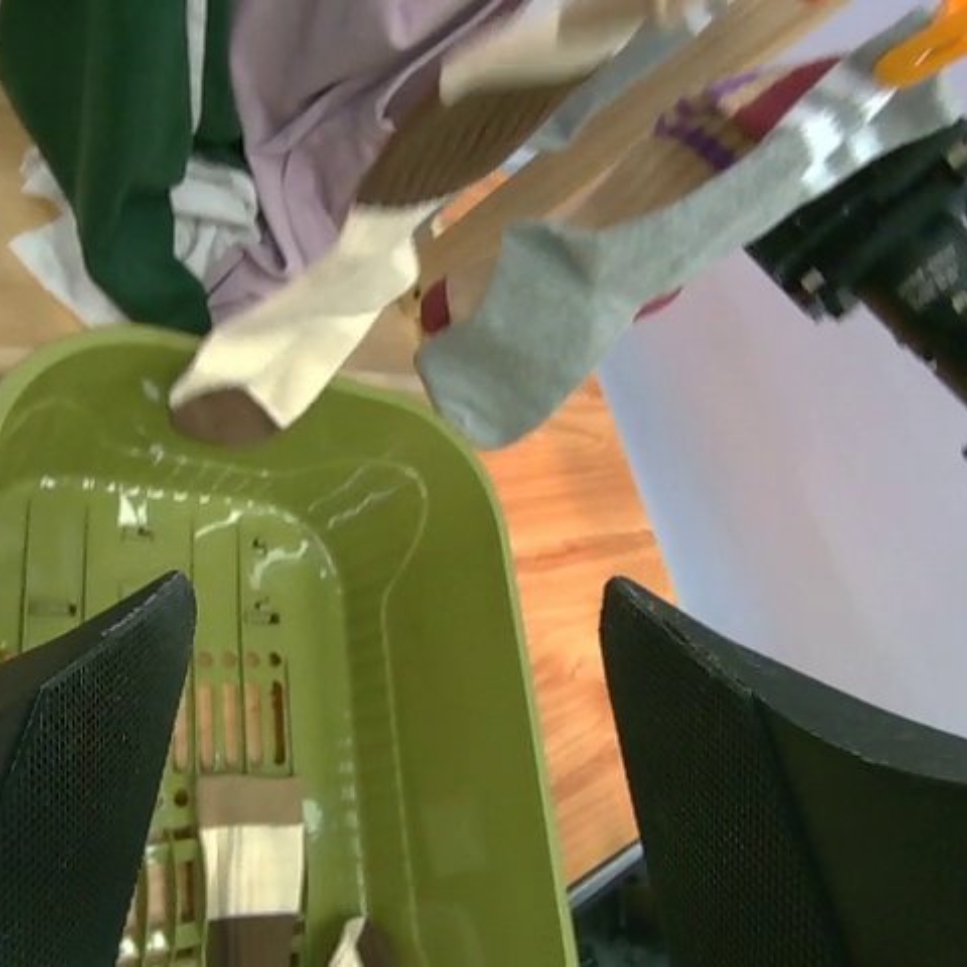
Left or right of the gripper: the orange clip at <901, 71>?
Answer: To line up with the orange clip at <901, 71>, the gripper must shift right.
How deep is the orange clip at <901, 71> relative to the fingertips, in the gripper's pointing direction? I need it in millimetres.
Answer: Along where the gripper points, the separation between its tips and the orange clip at <901, 71> is 207 mm.
